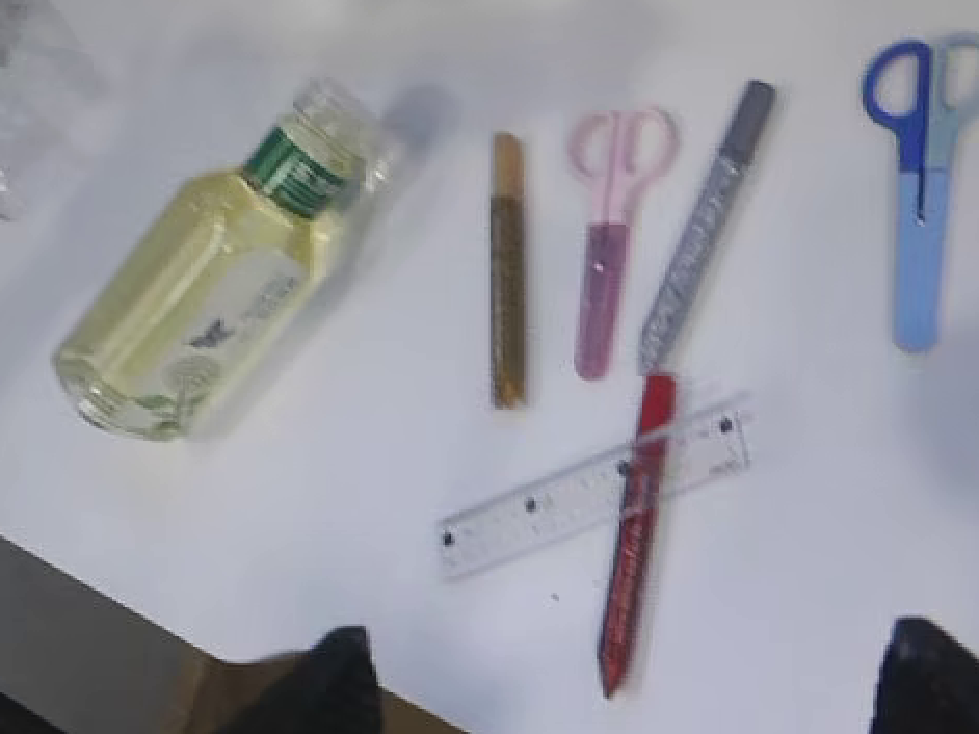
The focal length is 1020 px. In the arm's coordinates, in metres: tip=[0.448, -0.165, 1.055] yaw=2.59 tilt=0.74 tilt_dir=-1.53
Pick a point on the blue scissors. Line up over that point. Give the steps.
Blue scissors: at (928, 127)
Going straight down, the gripper lands at: (957, 623)
Error right in the image ≈ 0.001 m
Error up in the image ≈ 0.186 m
Image right, in the arm's axes = (cos(yaw), sin(yaw)) = (cos(2.59), sin(2.59)) = (-0.852, 0.524)
Image up, in the arm's axes = (-sin(yaw), cos(yaw)) = (-0.524, -0.852)
Move = error right × image right + error up × image up = 0.001 × (-0.852, 0.524) + 0.186 × (-0.524, -0.852) = (-0.098, -0.158) m
Goal = tip + move = (0.448, -0.165) + (-0.098, -0.158) = (0.350, -0.323) m
Length of the move = √((-0.098)² + (-0.158)²) = 0.186 m
Lined up to begin with (within 0.02 m)? 0.186 ≥ 0.02, so no
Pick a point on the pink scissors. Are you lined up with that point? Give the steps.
Pink scissors: at (614, 173)
Going straight down, the gripper lands at: (957, 623)
Error right in the image ≈ -0.137 m
Error up in the image ≈ 0.200 m
Image right, in the arm's axes = (cos(yaw), sin(yaw)) = (cos(2.59), sin(2.59)) = (-0.852, 0.524)
Image up, in the arm's axes = (-sin(yaw), cos(yaw)) = (-0.524, -0.852)
Move = error right × image right + error up × image up = -0.137 × (-0.852, 0.524) + 0.200 × (-0.524, -0.852) = (0.012, -0.242) m
Goal = tip + move = (0.448, -0.165) + (0.012, -0.242) = (0.460, -0.407) m
Length of the move = √(0.012² + (-0.242)²) = 0.242 m
Lined up (within 0.02 m)? 0.242 ≥ 0.02, so no
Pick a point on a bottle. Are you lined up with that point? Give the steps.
Bottle: at (244, 242)
Going straight down, the gripper lands at: (957, 623)
Error right in the image ≈ -0.317 m
Error up in the image ≈ 0.183 m
Image right, in the arm's axes = (cos(yaw), sin(yaw)) = (cos(2.59), sin(2.59)) = (-0.852, 0.524)
Image up, in the arm's axes = (-sin(yaw), cos(yaw)) = (-0.524, -0.852)
Move = error right × image right + error up × image up = -0.317 × (-0.852, 0.524) + 0.183 × (-0.524, -0.852) = (0.174, -0.322) m
Goal = tip + move = (0.448, -0.165) + (0.174, -0.322) = (0.622, -0.487) m
Length of the move = √(0.174² + (-0.322)²) = 0.366 m
Lined up (within 0.02 m)? 0.366 ≥ 0.02, so no
